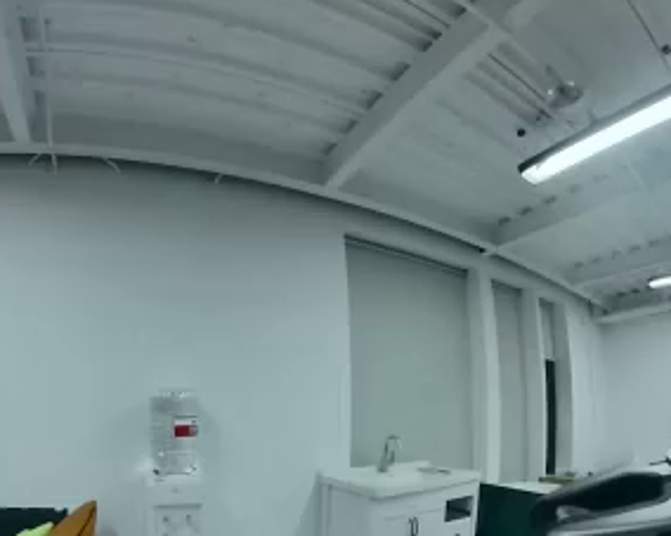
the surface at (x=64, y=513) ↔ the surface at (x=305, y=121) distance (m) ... 2.96
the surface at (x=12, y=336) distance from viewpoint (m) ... 1.46
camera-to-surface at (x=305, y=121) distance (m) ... 2.61
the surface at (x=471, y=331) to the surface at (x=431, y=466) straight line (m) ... 1.77
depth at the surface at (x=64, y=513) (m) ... 1.21
